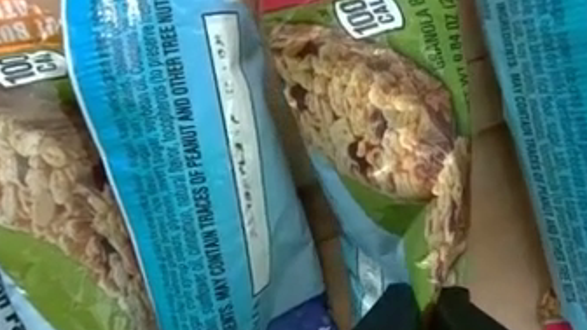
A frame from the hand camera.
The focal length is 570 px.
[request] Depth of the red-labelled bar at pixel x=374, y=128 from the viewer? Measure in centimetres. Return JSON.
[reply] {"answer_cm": 9.2}
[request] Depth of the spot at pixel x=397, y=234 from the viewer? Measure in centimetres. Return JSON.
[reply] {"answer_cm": 9.6}
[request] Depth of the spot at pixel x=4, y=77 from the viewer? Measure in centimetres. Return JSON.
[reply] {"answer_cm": 9.6}
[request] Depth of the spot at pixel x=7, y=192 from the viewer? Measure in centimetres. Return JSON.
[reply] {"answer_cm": 9.2}
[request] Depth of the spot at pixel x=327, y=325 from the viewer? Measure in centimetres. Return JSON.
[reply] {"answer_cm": 11.1}
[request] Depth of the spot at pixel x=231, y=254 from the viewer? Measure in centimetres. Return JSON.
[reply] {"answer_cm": 9.2}
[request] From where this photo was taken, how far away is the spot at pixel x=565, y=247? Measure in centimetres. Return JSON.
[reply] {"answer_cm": 9.9}
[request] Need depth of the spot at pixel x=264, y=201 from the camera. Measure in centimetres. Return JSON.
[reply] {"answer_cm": 9.2}
